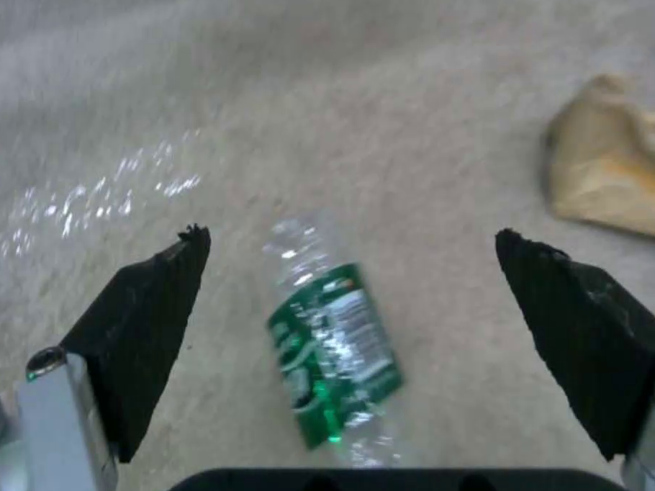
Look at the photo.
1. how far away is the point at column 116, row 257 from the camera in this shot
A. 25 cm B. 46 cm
A
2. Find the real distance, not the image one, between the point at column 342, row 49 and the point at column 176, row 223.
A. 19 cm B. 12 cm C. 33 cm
A
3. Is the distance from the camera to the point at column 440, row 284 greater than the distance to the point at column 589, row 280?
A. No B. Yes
B
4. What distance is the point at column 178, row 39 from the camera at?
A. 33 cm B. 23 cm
A
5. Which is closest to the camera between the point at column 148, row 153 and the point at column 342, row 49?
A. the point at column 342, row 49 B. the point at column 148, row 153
B
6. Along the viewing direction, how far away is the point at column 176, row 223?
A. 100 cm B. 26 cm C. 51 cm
B
